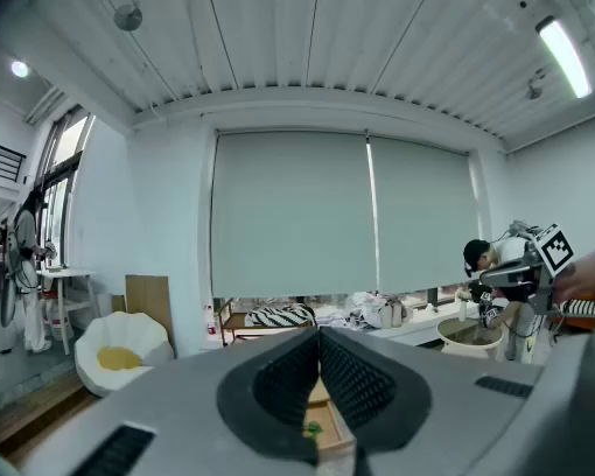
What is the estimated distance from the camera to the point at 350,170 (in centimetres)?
179.8

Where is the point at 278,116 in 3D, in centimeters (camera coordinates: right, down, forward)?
(-23.3, -131.7, 171.3)

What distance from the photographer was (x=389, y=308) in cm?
151.1

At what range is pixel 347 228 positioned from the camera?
1.75m

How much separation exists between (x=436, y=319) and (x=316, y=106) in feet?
8.79

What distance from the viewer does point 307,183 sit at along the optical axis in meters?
1.78

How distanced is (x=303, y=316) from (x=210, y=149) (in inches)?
74.15

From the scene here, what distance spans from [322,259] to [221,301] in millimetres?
1181

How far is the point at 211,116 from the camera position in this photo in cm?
163.3

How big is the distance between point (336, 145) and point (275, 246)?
1.30 meters

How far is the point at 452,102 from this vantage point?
4.502ft

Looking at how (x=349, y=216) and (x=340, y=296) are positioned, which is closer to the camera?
(x=349, y=216)

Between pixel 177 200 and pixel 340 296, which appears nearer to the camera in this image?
pixel 177 200

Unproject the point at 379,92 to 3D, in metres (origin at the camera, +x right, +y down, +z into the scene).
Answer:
(0.882, -1.671, 1.549)

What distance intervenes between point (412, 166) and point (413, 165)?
0.03m

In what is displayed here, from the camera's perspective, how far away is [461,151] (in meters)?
1.86

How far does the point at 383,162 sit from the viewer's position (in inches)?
71.36

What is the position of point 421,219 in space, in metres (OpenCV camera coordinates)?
(1.451, -0.225, 1.773)

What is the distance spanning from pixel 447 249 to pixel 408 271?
2.198ft

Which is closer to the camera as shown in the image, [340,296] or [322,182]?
[322,182]

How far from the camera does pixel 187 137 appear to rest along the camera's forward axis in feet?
5.28
